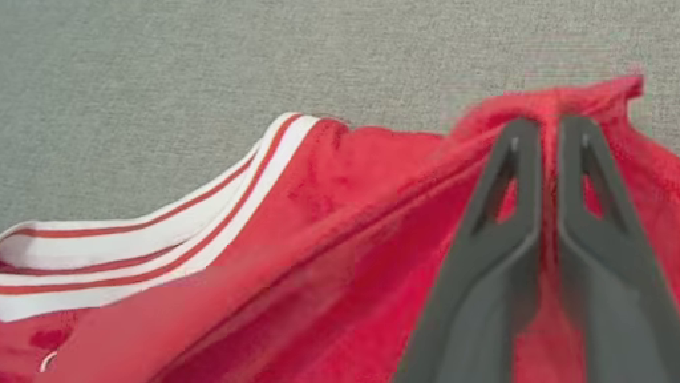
camera depth of the spot at pixel x=245, y=125 ... 0.334 meters
the spot at pixel x=245, y=125 → the spot at pixel x=199, y=162 length ... 0.026 meters
Euclidean the spot at pixel x=85, y=236–the spot at pixel x=40, y=161 ... 0.073 meters
depth reading for the spot at pixel x=85, y=236 ... 0.335 meters
distance camera to the spot at pixel x=48, y=228 ... 0.350 meters
more distant of the spot at pixel x=100, y=185 / the spot at pixel x=16, y=95 ... the spot at pixel x=16, y=95
measured distance the spot at pixel x=100, y=185 to the spot at pixel x=16, y=95 ... 0.104 meters
